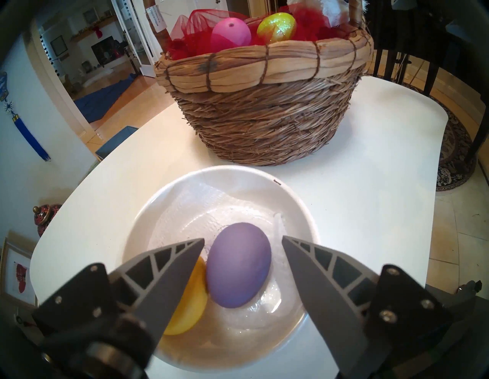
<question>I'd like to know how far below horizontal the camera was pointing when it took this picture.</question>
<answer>52 deg</answer>
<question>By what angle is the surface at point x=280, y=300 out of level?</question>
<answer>16 deg</answer>
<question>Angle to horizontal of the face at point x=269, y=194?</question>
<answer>67 deg</answer>
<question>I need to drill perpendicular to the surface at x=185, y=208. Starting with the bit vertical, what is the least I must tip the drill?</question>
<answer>72 deg</answer>
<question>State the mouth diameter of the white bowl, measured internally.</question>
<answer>12.9 cm</answer>
